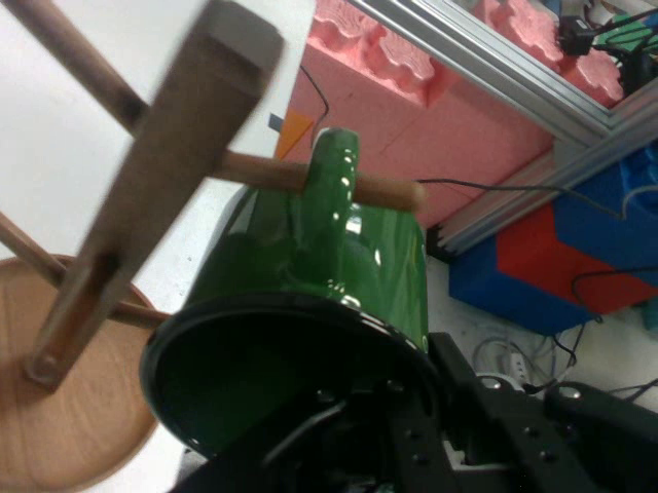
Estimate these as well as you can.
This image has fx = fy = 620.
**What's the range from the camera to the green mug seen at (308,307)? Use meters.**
0.132 meters

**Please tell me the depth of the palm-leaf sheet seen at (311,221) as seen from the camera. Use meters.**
I can't find the palm-leaf sheet in this picture.

